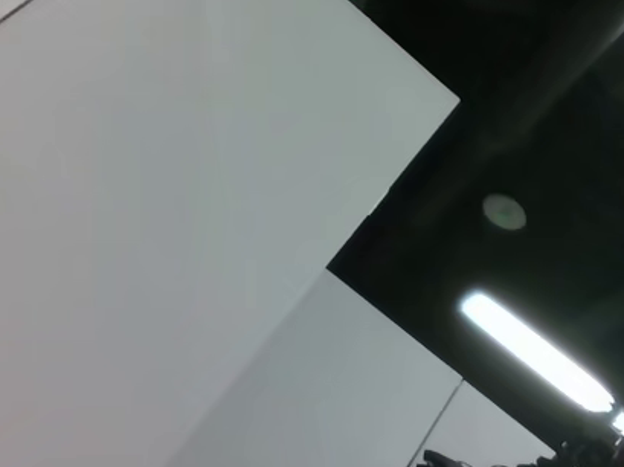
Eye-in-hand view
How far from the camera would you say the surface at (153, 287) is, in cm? 84.7cm
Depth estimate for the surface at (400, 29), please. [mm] 3281mm
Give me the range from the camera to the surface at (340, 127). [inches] 38.8in
